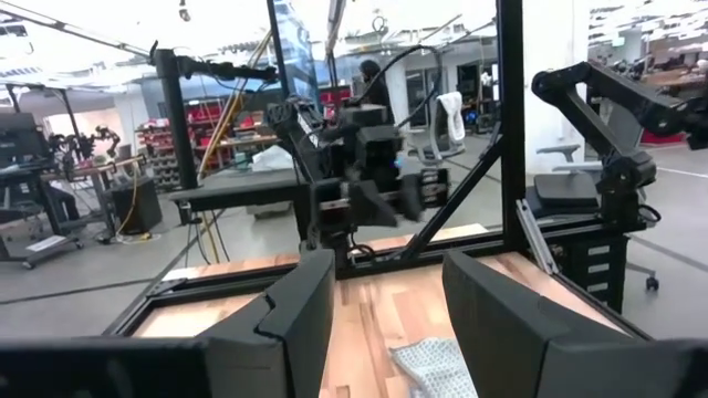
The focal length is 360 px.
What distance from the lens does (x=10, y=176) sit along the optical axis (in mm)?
3335

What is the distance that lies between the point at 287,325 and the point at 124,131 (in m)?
5.075

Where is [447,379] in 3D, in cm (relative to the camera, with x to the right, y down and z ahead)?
(11.2, 22.1, 43.9)

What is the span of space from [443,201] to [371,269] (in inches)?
11.37

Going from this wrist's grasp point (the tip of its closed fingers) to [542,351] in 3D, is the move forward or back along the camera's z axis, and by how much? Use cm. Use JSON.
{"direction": "back", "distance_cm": 5.2}

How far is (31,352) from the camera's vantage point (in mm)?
35

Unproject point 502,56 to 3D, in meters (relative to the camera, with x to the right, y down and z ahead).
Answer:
(0.254, -0.250, 0.619)

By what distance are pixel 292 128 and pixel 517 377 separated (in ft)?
2.189

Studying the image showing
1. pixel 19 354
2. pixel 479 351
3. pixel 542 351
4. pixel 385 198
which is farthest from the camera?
pixel 385 198

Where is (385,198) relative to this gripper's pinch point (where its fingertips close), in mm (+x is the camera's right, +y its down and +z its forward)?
(27, -22, 356)

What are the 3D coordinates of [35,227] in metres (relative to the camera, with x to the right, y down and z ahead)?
(-3.226, 0.269, 3.562)

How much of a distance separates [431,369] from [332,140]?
35.2 centimetres

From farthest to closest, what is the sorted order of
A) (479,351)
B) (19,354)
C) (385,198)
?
(385,198), (479,351), (19,354)

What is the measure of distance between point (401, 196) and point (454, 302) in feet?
1.211

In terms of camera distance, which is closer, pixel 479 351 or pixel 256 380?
pixel 256 380

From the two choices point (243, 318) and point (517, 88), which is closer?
point (243, 318)

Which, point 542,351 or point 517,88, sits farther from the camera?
point 517,88

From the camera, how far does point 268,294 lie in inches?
2.92

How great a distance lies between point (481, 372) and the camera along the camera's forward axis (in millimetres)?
80

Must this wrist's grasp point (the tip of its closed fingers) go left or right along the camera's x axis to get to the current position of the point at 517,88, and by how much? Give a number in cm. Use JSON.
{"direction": "right", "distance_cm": 27.6}

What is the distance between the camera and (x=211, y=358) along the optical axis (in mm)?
35

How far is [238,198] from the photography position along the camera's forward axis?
937 millimetres

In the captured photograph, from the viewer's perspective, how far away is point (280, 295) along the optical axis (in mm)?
73

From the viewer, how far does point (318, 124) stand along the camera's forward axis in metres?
0.667

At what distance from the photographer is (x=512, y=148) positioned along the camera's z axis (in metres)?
0.667

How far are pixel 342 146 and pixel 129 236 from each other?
12.931ft

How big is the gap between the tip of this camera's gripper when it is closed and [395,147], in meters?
0.375
